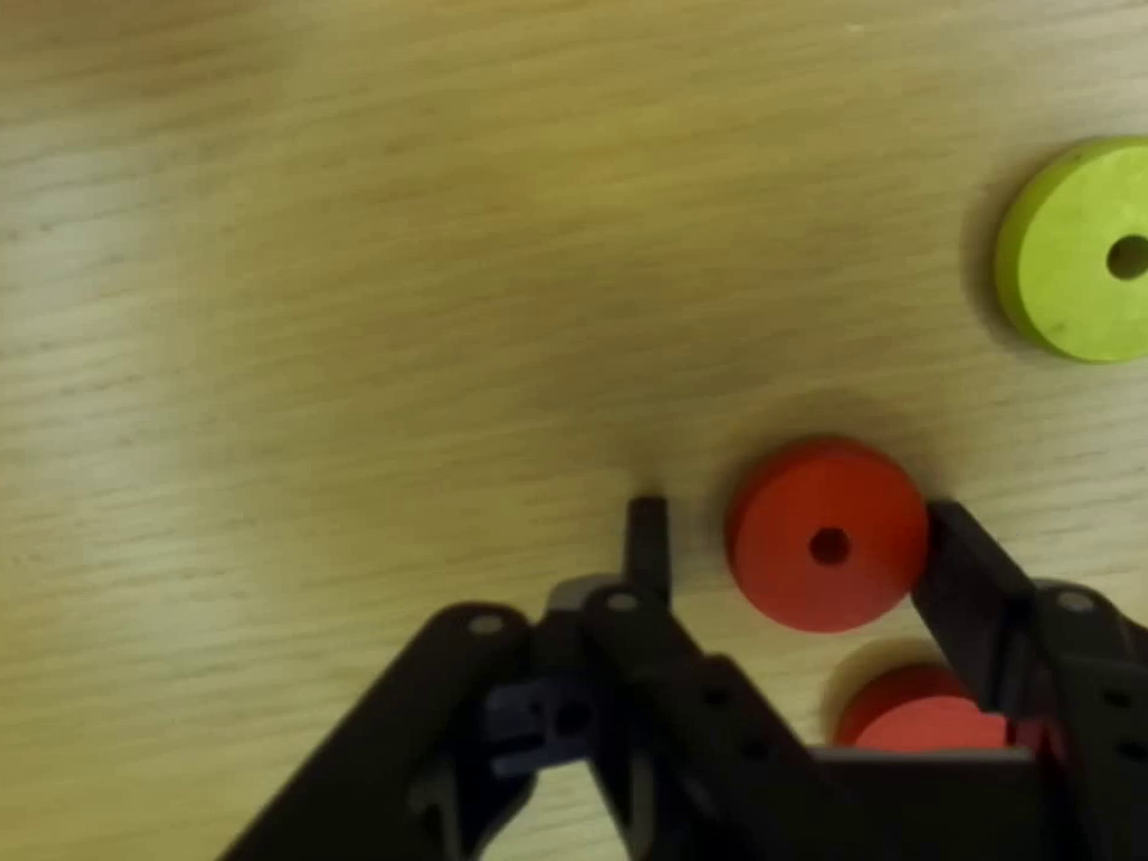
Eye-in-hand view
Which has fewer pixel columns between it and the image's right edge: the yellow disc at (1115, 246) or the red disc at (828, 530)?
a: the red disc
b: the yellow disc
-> b
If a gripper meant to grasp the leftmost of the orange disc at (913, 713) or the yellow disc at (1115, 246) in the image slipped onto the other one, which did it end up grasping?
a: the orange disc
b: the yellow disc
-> b
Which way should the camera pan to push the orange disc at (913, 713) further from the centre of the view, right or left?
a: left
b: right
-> a
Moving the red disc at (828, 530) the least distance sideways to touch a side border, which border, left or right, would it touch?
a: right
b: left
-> a
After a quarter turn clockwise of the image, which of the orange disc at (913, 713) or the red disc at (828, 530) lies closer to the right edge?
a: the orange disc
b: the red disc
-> b
